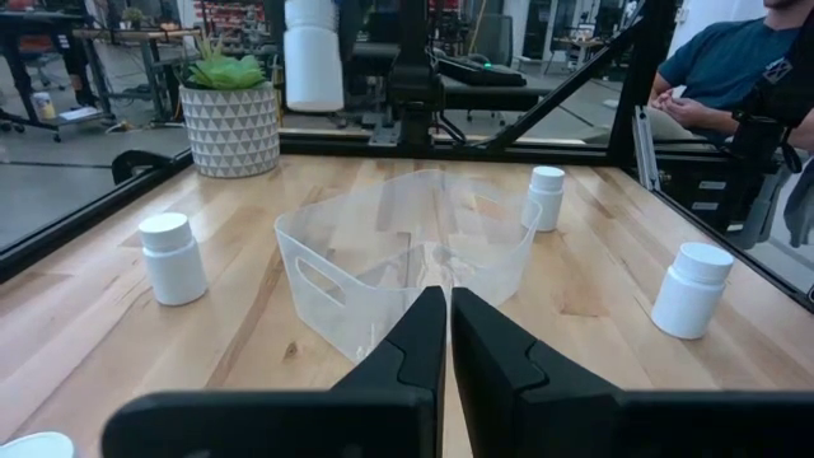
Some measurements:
What's the end-to-end length of the bottle at [176, 274]?
7.7 centimetres

